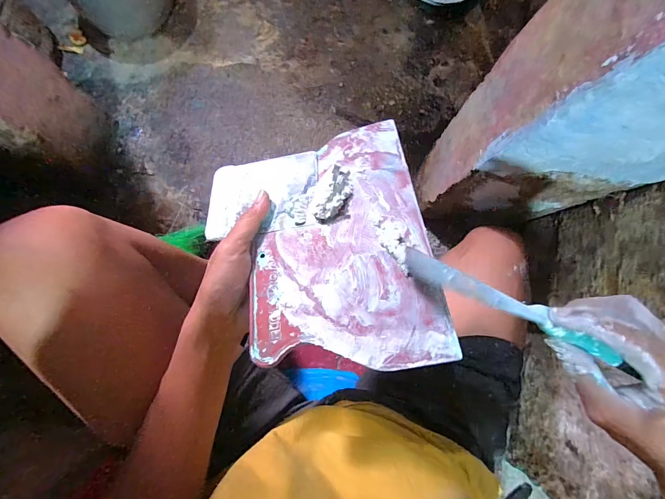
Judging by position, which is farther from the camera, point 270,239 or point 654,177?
point 654,177

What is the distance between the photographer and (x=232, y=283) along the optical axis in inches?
10.86

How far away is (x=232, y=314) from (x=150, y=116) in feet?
2.093

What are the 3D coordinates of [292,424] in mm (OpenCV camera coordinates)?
(-39, 173, 341)

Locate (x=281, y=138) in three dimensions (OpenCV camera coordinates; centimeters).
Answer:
(-11.2, -24.3, 75.3)

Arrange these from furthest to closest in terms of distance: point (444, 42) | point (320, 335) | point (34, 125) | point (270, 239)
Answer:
point (444, 42)
point (34, 125)
point (270, 239)
point (320, 335)

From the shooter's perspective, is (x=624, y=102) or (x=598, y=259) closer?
(x=624, y=102)

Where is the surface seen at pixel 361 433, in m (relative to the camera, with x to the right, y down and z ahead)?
(0.031, 0.195, 0.366)

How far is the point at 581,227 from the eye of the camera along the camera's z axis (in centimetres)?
49.4

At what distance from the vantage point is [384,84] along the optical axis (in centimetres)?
80.7

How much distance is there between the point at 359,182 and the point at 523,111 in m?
0.193

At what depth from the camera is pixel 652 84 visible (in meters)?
0.233

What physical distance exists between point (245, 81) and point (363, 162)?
59.7 centimetres

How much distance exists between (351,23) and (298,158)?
2.265ft

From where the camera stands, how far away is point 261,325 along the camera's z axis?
26.1 cm

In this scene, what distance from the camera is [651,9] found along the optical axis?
213 millimetres

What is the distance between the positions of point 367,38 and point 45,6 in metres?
0.695

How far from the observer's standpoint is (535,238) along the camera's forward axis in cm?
58.6

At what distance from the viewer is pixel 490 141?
1.350ft

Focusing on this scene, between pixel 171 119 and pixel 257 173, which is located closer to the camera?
pixel 257 173

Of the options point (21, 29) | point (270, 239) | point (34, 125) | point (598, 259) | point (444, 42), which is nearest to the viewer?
point (270, 239)

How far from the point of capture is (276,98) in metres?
0.763

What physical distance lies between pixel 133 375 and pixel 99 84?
2.311ft
